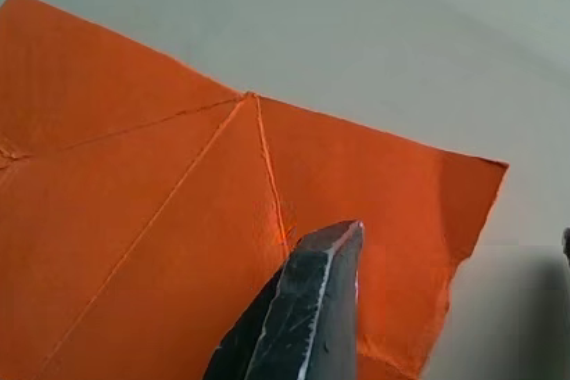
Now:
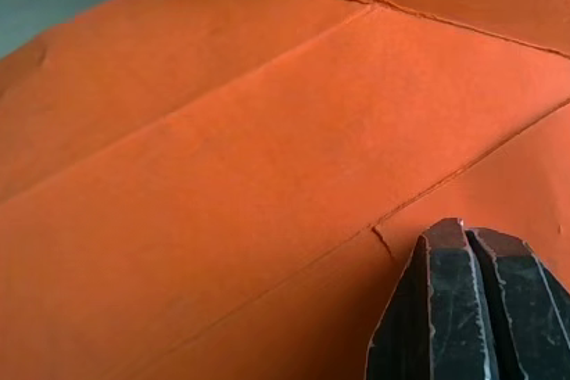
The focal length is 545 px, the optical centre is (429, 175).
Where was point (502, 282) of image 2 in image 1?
on the gripper
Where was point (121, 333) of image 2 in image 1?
out of view
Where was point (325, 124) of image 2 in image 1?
out of view
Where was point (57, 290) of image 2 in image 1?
out of view
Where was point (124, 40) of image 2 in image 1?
out of view
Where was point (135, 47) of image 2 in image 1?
out of view
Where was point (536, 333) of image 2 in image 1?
on the gripper
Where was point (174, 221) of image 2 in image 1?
out of view
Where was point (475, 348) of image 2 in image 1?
on the gripper
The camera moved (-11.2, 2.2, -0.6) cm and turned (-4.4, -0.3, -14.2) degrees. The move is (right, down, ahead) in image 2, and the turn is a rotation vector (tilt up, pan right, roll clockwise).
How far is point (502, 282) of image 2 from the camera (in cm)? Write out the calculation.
In image 1: it moves with the camera, so can't triangulate
Depth ≈ 7.1 cm
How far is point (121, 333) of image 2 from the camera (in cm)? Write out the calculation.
In image 1: out of view, so can't triangulate
Depth ≈ 9.8 cm
